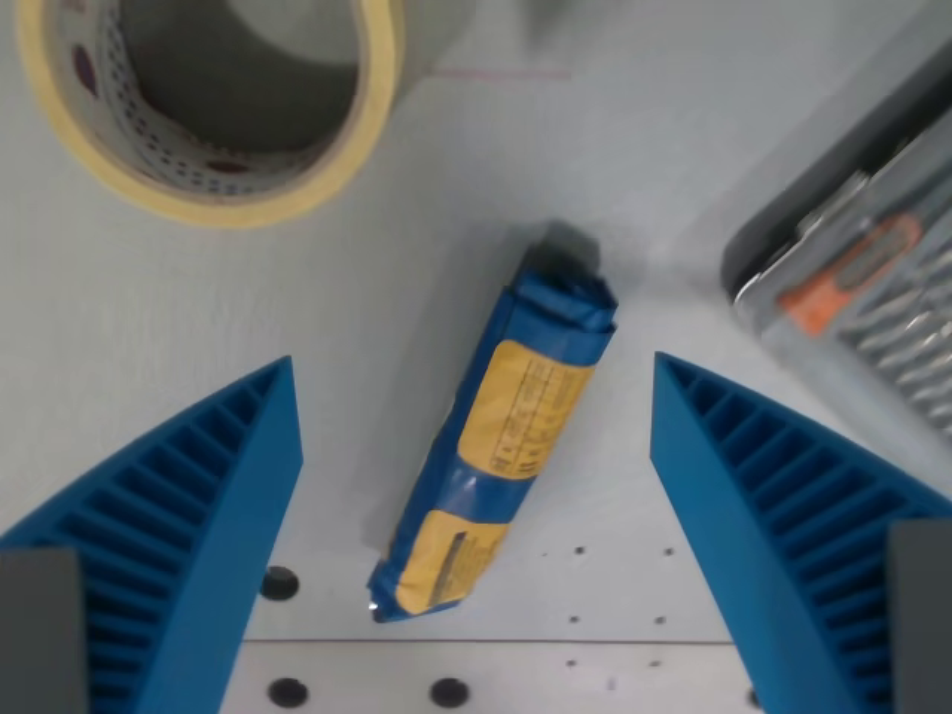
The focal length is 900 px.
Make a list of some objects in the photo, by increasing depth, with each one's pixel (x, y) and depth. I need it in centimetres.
- yellow masking tape roll: [76, 61]; 24.1 cm
- blue wrapped candy bar: [546, 333]; 28.6 cm

